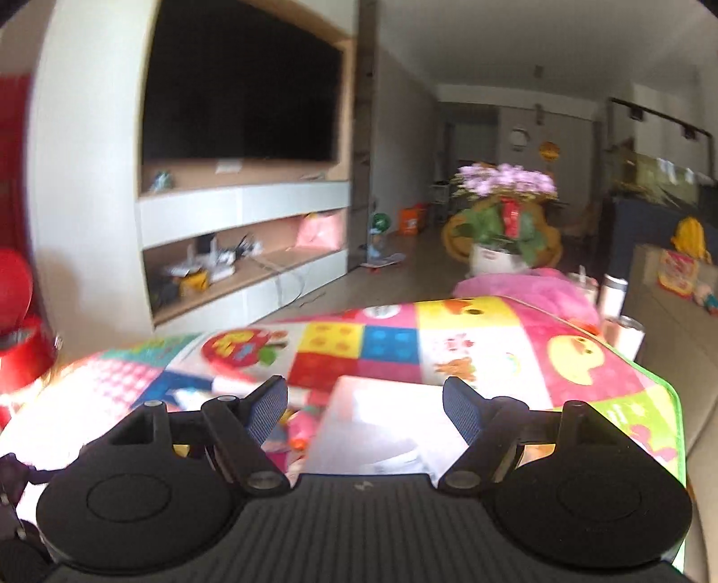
**How far away from the viewer does the spot at pixel (481, 100) sit in m?**
4.65 metres

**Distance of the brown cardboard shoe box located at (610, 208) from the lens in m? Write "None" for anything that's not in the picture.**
None

**I want to know how far the spot at pixel (244, 240) is from the camera. Measure in m.**
2.01 metres

**Where in the image do you see any box, and how far from the camera (in m)? Write "None" for anything that's not in the picture.**
(373, 431), 0.33 metres

